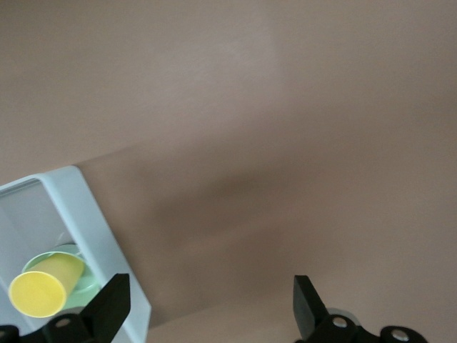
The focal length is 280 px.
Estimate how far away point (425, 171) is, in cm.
48.5
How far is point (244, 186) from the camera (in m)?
0.471
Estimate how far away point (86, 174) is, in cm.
45.0
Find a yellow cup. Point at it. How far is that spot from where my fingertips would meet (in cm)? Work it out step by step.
Where the fingertips would meet: at (213, 279), depth ~ 16.4 cm
Yellow cup: at (40, 291), depth ~ 39.5 cm
Forward = object depth - fingertip depth = 39.5 - 16.4 = 23.1 cm
Right of the fingertips ~ -26.4 cm
Down from the fingertips ~ 10.6 cm
Straight-line distance = sqrt(forward**2 + right**2 + down**2) = sqrt(23.1**2 + (-26.4)**2 + 10.6**2) = 36.6 cm
